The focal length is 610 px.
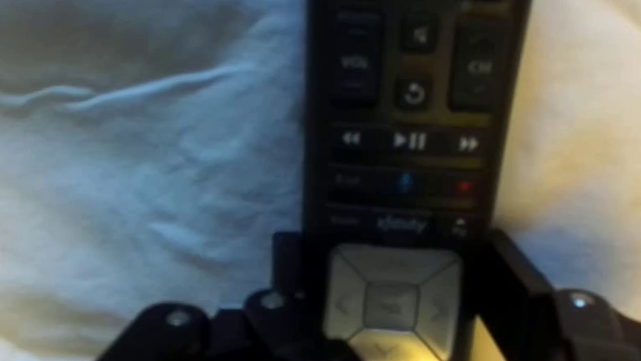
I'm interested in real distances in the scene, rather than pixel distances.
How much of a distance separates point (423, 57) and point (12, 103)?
10.8cm

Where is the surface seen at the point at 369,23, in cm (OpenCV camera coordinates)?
(1.0, -3.3, 13.3)

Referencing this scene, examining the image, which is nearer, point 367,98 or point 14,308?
point 367,98

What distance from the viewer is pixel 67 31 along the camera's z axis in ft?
0.509

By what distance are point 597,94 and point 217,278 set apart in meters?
0.109

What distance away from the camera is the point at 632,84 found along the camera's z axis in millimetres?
159

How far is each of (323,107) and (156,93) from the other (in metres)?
0.049

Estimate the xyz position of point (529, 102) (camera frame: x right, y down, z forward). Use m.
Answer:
(0.052, -0.019, 0.160)

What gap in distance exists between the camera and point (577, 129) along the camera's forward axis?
0.527ft

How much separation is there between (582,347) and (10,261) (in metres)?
0.148

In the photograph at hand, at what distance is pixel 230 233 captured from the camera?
0.547 ft

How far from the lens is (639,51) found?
0.516 feet

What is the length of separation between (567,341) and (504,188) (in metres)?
0.063

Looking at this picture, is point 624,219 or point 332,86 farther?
point 624,219

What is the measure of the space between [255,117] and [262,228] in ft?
0.100

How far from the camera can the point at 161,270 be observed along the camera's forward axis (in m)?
0.170

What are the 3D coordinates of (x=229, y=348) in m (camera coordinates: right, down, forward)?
(-0.017, 0.032, 0.114)

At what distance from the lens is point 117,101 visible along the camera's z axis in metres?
0.160

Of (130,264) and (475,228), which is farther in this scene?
(130,264)

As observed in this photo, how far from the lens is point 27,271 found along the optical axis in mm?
170

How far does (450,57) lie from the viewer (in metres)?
0.135
